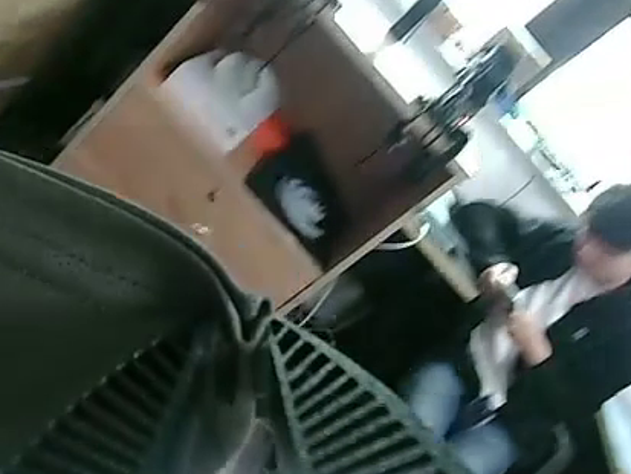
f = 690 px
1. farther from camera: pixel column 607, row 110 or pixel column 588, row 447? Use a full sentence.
Between pixel column 588, row 447 and pixel column 607, row 110, the one that lies farther from the camera is pixel column 607, row 110.
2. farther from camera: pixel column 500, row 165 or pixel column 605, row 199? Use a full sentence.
Between pixel column 605, row 199 and pixel column 500, row 165, the one that lies farther from the camera is pixel column 500, row 165.
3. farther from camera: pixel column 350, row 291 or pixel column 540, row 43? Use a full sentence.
Between pixel column 540, row 43 and pixel column 350, row 291, the one that lies farther from the camera is pixel column 540, row 43.
